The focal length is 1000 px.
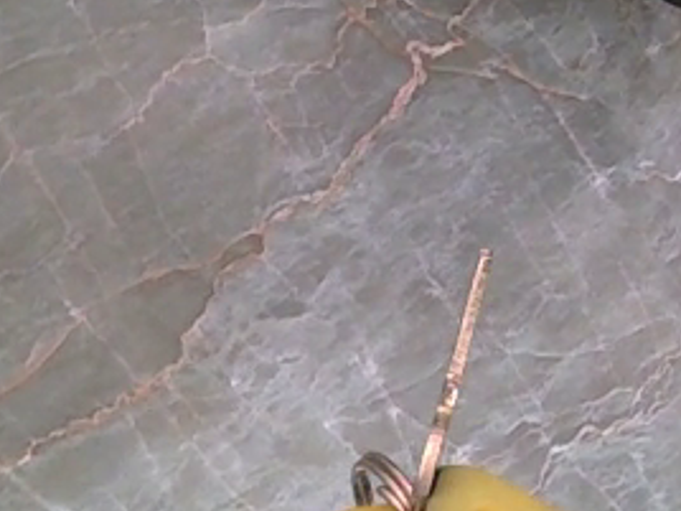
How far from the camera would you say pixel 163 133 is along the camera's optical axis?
0.624 ft

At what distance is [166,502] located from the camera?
0.184 meters

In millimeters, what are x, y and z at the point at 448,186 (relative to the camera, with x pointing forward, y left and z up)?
(213, -23, 15)

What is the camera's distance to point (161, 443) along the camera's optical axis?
18.4cm

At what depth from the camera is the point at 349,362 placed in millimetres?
200

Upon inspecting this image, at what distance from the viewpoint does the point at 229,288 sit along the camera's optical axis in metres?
0.192

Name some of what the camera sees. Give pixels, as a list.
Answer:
- key (458, 359)

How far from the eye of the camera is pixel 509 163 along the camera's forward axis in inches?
8.66

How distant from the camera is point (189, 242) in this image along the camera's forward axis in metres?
0.190

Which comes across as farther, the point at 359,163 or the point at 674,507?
the point at 674,507

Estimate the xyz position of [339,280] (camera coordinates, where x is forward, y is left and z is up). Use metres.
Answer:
(0.201, 0.000, -0.005)

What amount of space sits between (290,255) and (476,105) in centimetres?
5.6

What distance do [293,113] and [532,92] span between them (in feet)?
0.193

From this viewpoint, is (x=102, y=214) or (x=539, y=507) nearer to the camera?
(x=539, y=507)

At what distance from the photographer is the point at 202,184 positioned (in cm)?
19.2

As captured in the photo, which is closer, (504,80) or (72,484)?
(72,484)

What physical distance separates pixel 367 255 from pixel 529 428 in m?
0.052

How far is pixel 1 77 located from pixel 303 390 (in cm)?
8.0
